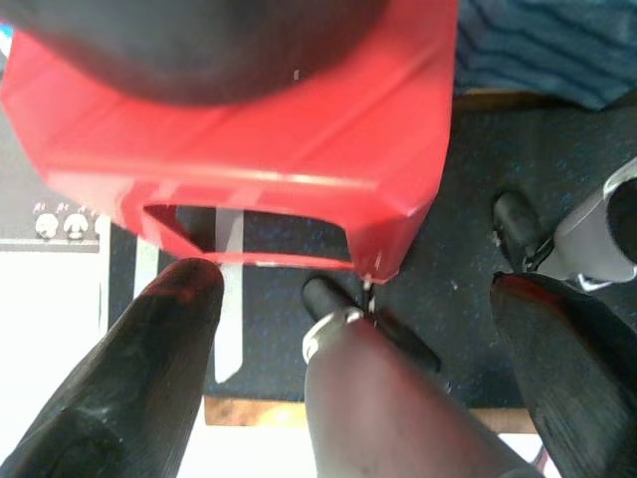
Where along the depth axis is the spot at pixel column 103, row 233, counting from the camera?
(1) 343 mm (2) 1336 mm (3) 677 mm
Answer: (3)
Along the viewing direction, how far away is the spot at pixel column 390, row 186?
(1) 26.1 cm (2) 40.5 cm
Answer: (1)
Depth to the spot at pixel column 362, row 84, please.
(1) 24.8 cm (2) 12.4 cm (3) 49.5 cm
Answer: (1)
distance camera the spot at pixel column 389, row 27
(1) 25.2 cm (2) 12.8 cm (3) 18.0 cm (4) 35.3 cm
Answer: (1)
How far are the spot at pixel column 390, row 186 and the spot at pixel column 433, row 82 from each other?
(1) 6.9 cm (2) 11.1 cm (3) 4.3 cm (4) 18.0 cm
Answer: (1)
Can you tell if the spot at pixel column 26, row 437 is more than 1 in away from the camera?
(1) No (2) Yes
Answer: (2)
